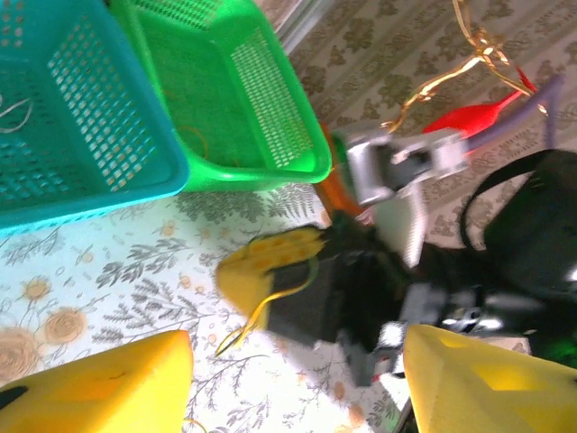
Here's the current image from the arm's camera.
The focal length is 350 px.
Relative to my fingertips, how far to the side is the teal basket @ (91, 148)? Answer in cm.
21.1 cm left, more or less.
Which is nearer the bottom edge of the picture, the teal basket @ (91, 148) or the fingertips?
The fingertips are nearer the bottom of the picture than the teal basket @ (91, 148).
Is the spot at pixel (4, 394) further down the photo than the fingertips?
Yes.
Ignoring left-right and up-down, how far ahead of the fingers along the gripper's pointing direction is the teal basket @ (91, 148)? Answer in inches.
That'd be 11.3 in.
